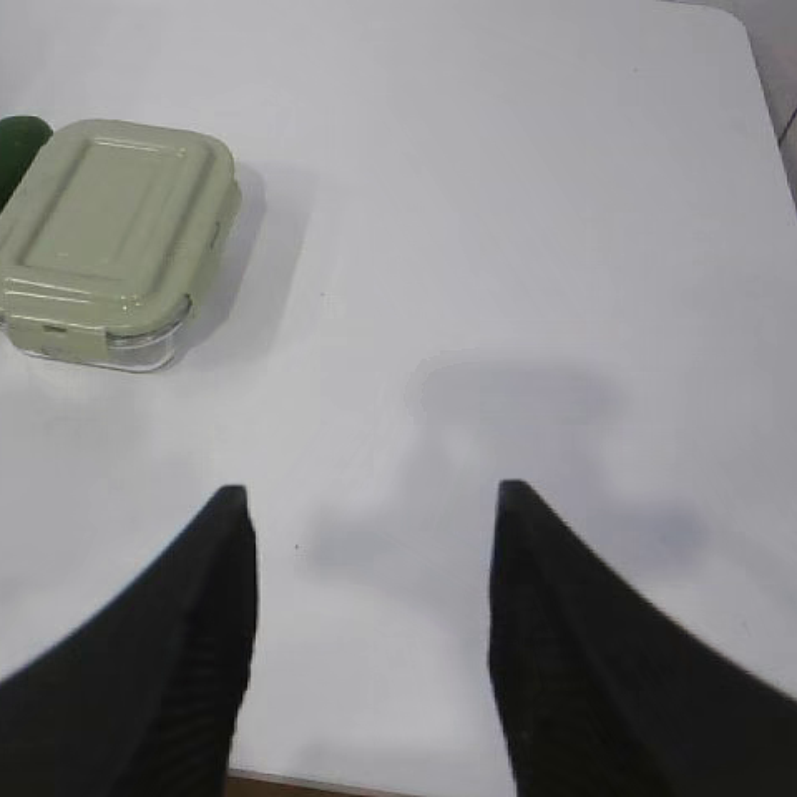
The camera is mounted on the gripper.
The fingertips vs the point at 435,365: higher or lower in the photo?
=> The fingertips are lower in the photo.
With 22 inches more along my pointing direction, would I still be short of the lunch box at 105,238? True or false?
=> False.
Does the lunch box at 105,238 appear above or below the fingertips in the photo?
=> In the photo, the lunch box at 105,238 is above the fingertips.
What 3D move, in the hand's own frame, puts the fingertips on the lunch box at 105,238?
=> The TCP reaches the lunch box at 105,238 after a tool-frame translation of 12.0 centimetres to the left, 3.1 centimetres down and 28.2 centimetres forward.
